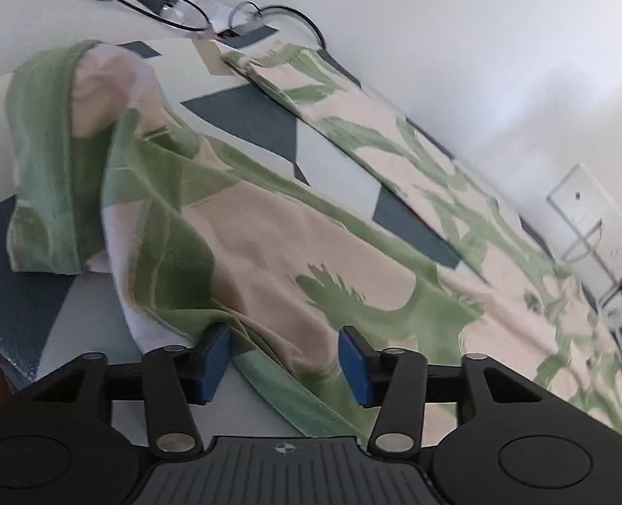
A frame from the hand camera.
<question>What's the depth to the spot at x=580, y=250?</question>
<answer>62.0cm</answer>
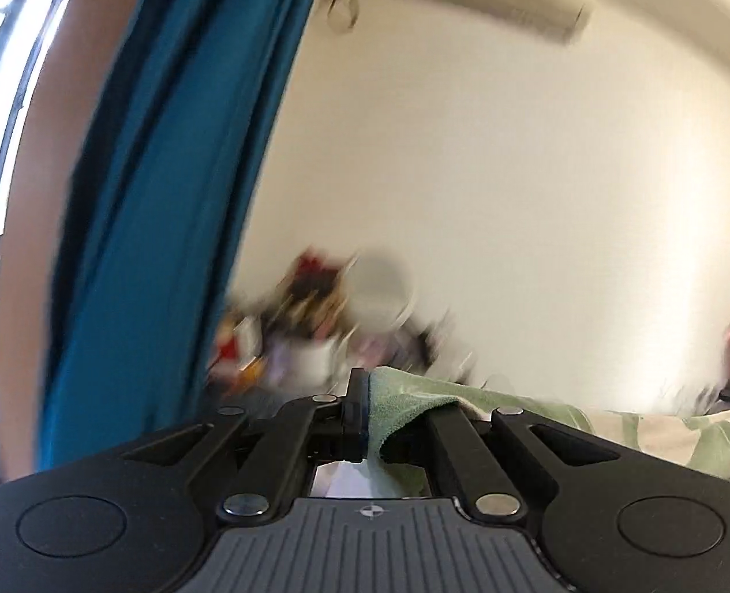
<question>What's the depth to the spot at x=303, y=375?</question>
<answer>104.3cm</answer>
